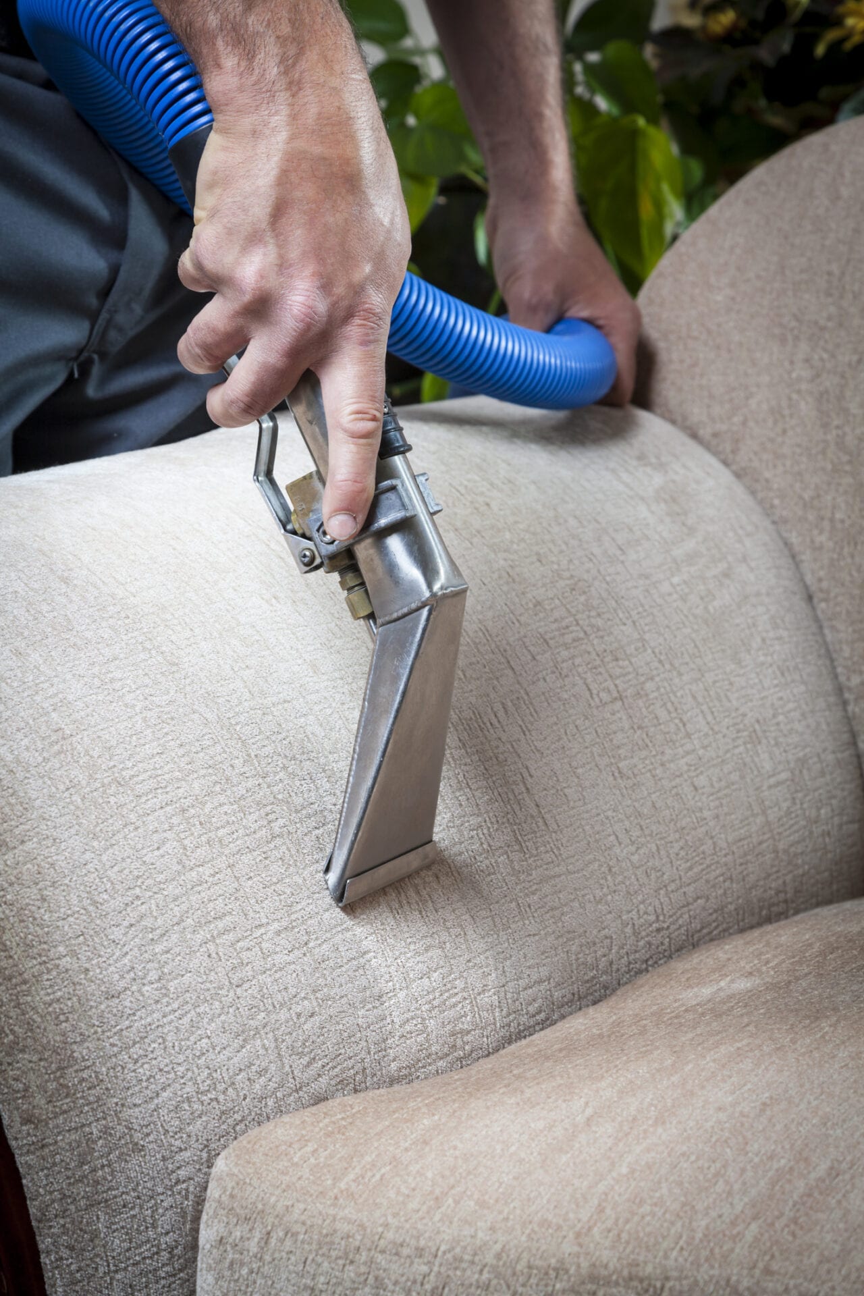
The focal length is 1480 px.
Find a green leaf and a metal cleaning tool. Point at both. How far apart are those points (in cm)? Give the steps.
Green leaf: pixel (631, 190), depth ≈ 117.0 cm
Metal cleaning tool: pixel (401, 646), depth ≈ 58.2 cm
Offset in the image plane ≈ 40.0 cm
Depth offset = 117.0 - 58.2 = 58.8 cm
Total distance = sqrt(offset in the image plane^2 + depth offset^2) = sqrt(40.0^2 + 58.8^2) = 71.1 cm
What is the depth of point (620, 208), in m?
1.18
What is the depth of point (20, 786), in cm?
55.1
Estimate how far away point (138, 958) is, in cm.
54.6
